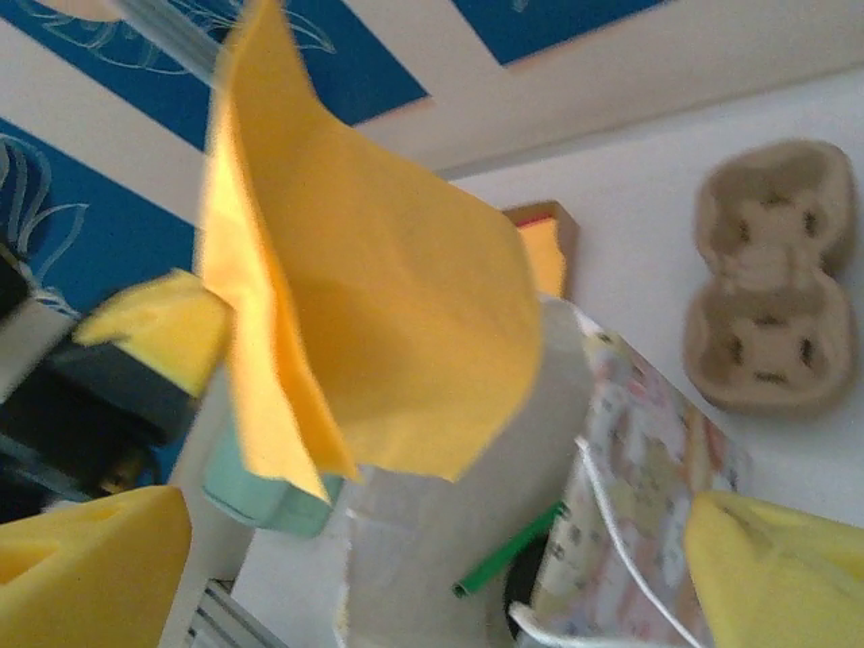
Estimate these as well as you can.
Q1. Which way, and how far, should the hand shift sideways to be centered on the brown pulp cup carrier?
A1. 25.1 centimetres to the right

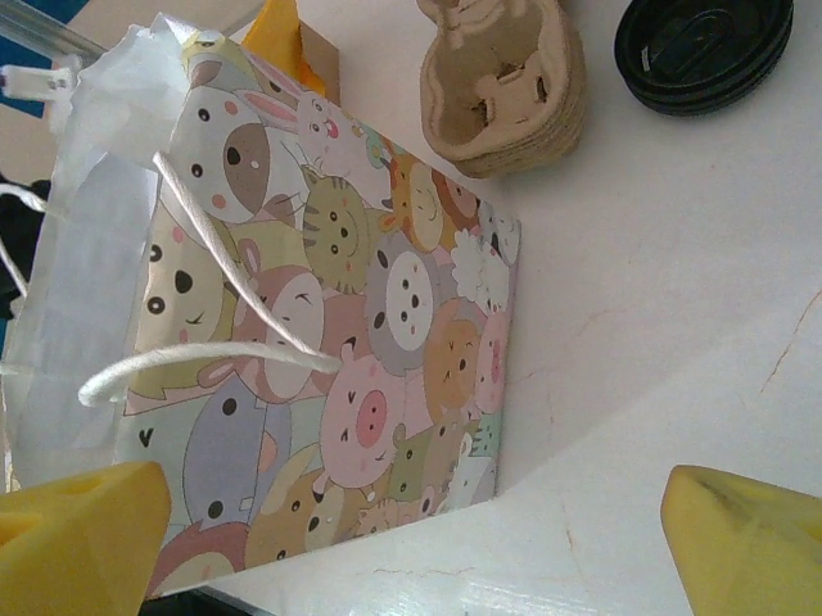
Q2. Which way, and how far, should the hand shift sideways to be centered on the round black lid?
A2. 17.3 centimetres to the right

